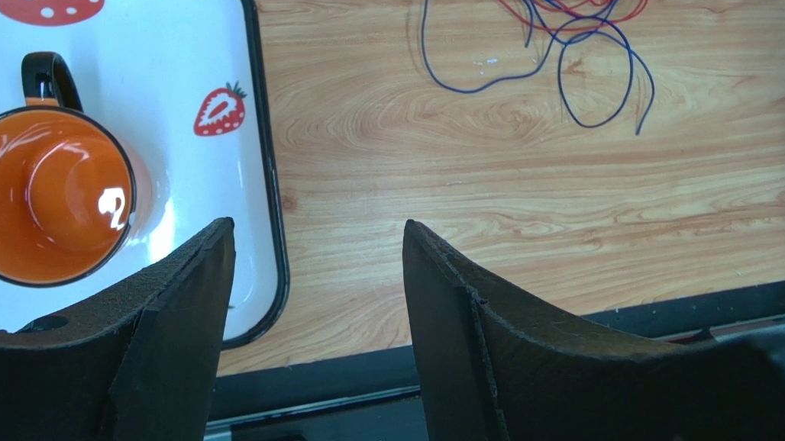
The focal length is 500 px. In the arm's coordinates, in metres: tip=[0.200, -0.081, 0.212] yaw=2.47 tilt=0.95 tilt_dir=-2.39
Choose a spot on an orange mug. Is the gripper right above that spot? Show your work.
Orange mug: at (47, 190)
Going straight down, the gripper lands at: (263, 215)
Error right in the picture ≈ -0.137 m
Error up in the picture ≈ 0.015 m
Picture right, in the arm's axes = (cos(yaw), sin(yaw)) = (cos(2.47), sin(2.47)) = (-0.783, 0.622)
Picture up, in the arm's axes = (-sin(yaw), cos(yaw)) = (-0.622, -0.783)
Move = error right × picture right + error up × picture up = -0.137 × (-0.783, 0.622) + 0.015 × (-0.622, -0.783) = (0.098, -0.097) m
Goal = tip + move = (0.200, -0.081) + (0.098, -0.097) = (0.298, -0.178) m
Distance to move = √(0.098² + (-0.097)²) = 0.138 m
Lined up (within 0.02 m)? 0.138 ≥ 0.02, so no
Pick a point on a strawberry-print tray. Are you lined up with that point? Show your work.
Strawberry-print tray: at (146, 16)
Going straight down, the gripper lands at: (263, 215)
Error right in the picture ≈ -0.081 m
Error up in the picture ≈ 0.135 m
Picture right, in the arm's axes = (cos(yaw), sin(yaw)) = (cos(2.47), sin(2.47)) = (-0.783, 0.622)
Picture up, in the arm's axes = (-sin(yaw), cos(yaw)) = (-0.622, -0.783)
Move = error right × picture right + error up × picture up = -0.081 × (-0.783, 0.622) + 0.135 × (-0.622, -0.783) = (-0.021, -0.156) m
Goal = tip + move = (0.200, -0.081) + (-0.021, -0.156) = (0.179, -0.237) m
Distance to move = √((-0.021)² + (-0.156)²) = 0.157 m
Lined up (within 0.02 m)? 0.157 ≥ 0.02, so no
